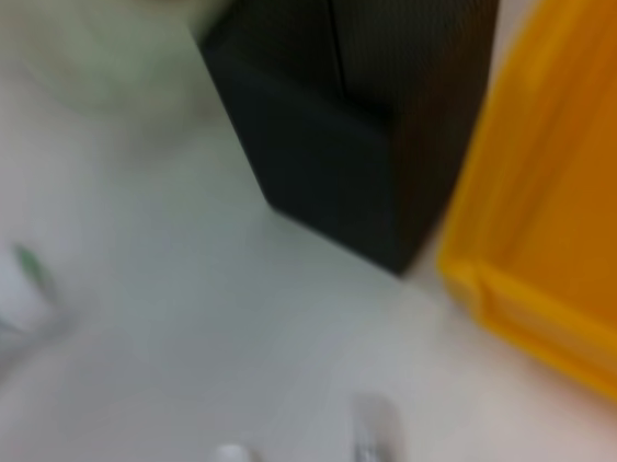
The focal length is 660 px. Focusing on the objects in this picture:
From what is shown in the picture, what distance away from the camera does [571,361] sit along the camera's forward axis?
25.6cm

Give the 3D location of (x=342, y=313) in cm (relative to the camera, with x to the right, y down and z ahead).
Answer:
(1.6, 3.8, 30.4)

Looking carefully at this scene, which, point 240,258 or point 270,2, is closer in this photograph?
point 270,2

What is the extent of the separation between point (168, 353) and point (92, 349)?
0.120 ft

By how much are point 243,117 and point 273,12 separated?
0.131 ft

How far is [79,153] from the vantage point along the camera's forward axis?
36.4 cm

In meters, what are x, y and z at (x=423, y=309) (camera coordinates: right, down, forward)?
(0.052, 0.035, 0.300)

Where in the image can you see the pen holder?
(379,120)

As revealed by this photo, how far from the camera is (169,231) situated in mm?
335

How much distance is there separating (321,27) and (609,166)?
0.157 metres

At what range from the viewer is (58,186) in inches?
14.03

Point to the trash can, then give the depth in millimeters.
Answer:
(566, 230), 306 millimeters

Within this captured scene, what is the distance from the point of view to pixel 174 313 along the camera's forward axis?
1.034 ft

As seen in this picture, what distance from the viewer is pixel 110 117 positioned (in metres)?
0.371

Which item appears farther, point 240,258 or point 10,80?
point 10,80

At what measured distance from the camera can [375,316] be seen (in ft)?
0.989

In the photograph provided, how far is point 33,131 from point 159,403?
6.99 inches

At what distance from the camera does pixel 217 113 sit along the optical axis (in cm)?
36.3
